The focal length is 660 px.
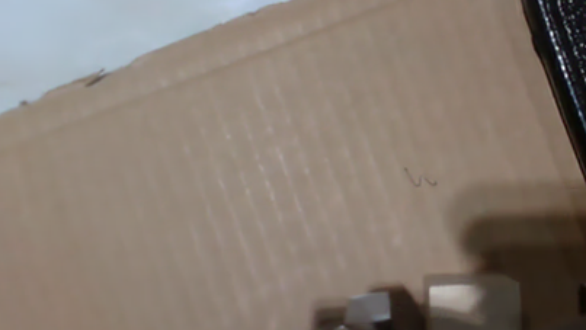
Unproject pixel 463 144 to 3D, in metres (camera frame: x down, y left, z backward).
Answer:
(-0.008, -0.064, -0.241)

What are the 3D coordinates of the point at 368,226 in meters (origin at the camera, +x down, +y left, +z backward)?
(0.023, -0.028, -0.244)

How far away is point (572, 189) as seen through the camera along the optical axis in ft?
0.774

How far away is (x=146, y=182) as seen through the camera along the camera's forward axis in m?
0.255

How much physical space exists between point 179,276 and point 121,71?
80 millimetres

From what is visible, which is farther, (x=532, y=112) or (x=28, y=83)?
(x=28, y=83)

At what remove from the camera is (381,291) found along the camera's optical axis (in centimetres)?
24.2

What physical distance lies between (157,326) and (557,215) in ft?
0.504

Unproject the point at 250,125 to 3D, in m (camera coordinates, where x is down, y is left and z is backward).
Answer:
(-0.015, 0.016, -0.251)

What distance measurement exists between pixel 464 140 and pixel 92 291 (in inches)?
5.87

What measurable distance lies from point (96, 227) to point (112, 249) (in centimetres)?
1.0

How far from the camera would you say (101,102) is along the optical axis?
25.9 cm

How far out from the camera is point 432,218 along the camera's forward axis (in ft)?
0.792

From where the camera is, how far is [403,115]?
244mm

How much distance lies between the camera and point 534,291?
0.775 feet

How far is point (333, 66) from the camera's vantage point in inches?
9.78

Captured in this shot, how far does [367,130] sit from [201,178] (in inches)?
2.55

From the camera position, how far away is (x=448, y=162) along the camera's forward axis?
24.2 centimetres

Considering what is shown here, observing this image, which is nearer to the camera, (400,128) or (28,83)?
(400,128)

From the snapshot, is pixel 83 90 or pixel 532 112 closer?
pixel 532 112

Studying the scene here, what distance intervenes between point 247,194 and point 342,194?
0.116ft
